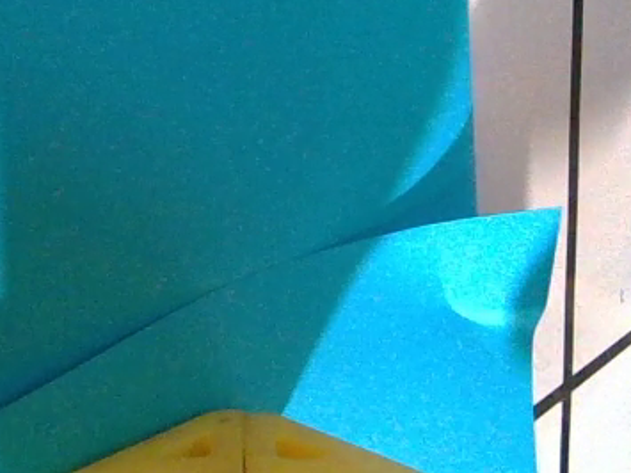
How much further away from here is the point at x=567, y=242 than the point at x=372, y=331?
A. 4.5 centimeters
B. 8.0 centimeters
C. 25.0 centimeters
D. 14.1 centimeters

A

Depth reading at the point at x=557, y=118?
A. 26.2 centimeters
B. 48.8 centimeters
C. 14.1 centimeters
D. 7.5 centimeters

C

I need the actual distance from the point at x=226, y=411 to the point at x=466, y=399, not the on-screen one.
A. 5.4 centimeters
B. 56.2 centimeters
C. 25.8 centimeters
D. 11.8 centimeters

A

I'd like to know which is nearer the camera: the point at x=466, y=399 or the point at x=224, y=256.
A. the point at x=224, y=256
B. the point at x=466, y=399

A

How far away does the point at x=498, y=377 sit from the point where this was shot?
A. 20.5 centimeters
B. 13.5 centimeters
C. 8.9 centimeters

B

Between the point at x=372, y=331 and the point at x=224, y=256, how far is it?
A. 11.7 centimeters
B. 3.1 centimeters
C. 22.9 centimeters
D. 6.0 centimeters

B

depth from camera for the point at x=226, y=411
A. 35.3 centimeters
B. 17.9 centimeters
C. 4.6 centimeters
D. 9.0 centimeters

D

